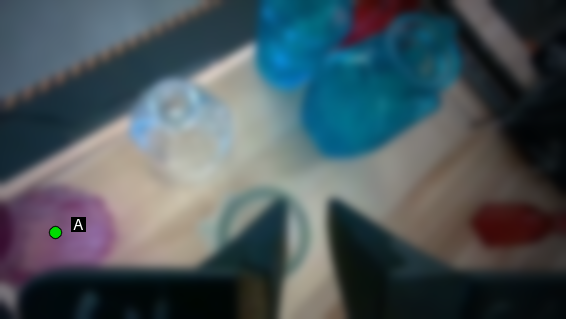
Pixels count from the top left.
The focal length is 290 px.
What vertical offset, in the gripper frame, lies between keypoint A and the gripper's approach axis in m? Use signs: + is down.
0.029
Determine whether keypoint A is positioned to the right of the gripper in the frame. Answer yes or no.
No
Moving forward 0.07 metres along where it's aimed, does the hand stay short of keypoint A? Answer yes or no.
No
